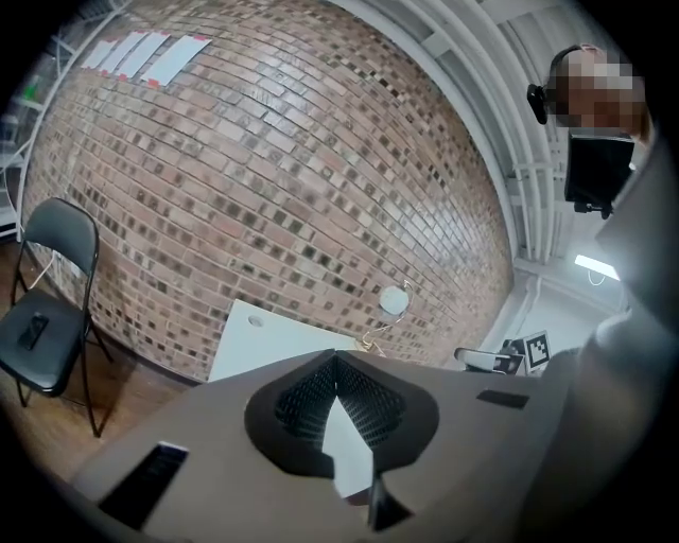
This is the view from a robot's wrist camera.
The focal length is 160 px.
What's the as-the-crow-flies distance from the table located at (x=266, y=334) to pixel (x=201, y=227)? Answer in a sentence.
distance from the table located at (x=266, y=334) to pixel (x=201, y=227) is roughly 459 mm

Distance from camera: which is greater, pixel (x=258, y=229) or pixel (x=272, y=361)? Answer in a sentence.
Given pixel (x=258, y=229) and pixel (x=272, y=361), the farther one from the lens is pixel (x=258, y=229).

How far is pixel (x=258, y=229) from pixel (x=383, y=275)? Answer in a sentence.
A string stretched from pixel (x=258, y=229) to pixel (x=383, y=275) would measure 625 mm.

